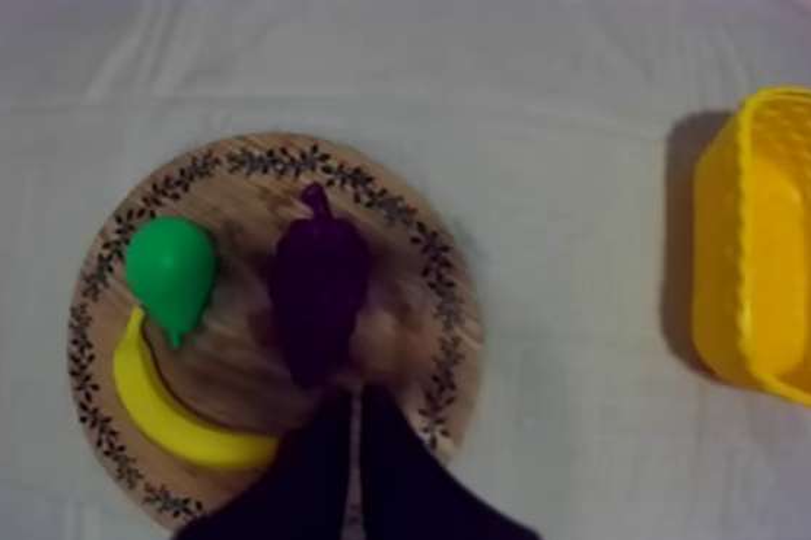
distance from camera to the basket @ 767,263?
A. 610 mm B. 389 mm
B. 389 mm
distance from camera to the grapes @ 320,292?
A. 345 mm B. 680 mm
A. 345 mm
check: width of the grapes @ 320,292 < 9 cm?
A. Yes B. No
A. Yes
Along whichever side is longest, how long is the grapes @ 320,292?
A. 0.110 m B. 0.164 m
A. 0.110 m
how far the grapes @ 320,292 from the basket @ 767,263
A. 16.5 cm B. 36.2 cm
B. 36.2 cm
